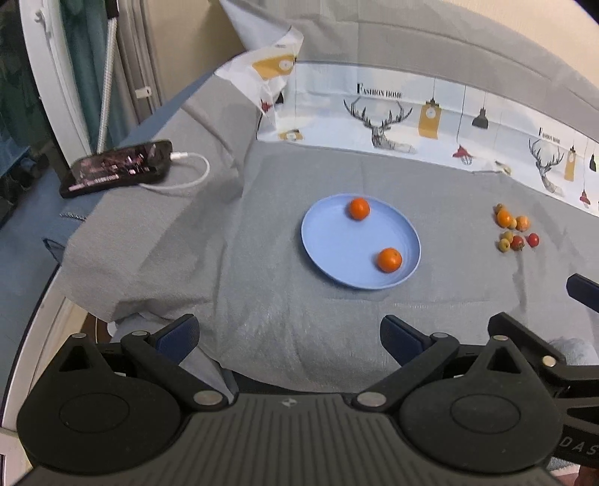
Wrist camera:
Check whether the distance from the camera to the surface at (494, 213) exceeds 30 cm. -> yes
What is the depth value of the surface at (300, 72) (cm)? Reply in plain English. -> Looks like 61.7 cm.
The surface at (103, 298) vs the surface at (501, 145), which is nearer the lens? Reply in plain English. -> Should be the surface at (103, 298).
